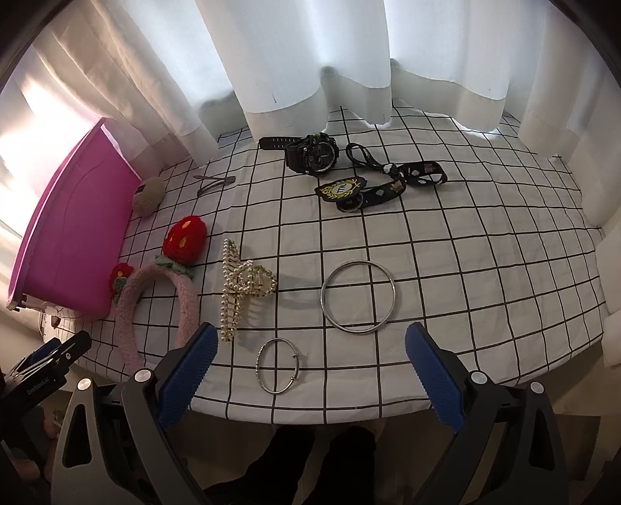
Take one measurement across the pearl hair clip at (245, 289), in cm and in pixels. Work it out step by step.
Physical size ≈ 5.1 cm
Opposite edges: (222, 289), (274, 291)
Size in the image = √((274 - 222)² + (291 - 289)²) = 52 px
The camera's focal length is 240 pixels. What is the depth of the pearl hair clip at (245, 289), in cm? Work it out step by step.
Depth = focal length · physical size / size in the image = 240 · 5.1 / 52 = 23.5 cm
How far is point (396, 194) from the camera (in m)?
0.241
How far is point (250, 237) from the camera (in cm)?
26.8
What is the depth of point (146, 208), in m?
0.321
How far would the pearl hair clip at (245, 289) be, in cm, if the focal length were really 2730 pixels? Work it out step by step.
Depth = focal length · physical size / size in the image = 2730 · 5.1 / 52 = 267.7 cm
